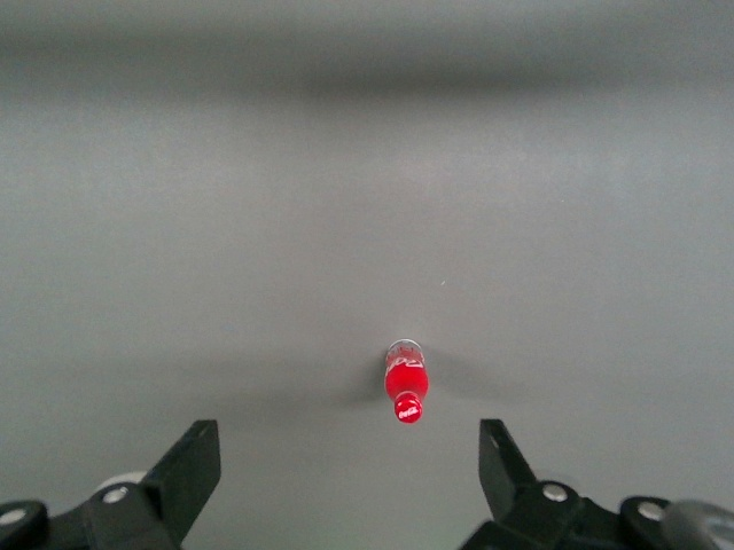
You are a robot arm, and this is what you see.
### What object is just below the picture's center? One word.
Bottle

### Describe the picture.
A small red bottle with a white logo sits on a plain grey surface, with two black gripper fingers at the bottom edge.

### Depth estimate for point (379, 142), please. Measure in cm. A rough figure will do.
60 cm

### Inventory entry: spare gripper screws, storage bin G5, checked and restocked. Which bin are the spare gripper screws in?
The spare gripper screws are in bin G5.

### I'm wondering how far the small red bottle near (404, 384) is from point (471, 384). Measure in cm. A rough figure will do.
15 cm

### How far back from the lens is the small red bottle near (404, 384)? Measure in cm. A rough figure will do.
53 cm

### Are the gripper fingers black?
Yes, the gripper fingers are black.

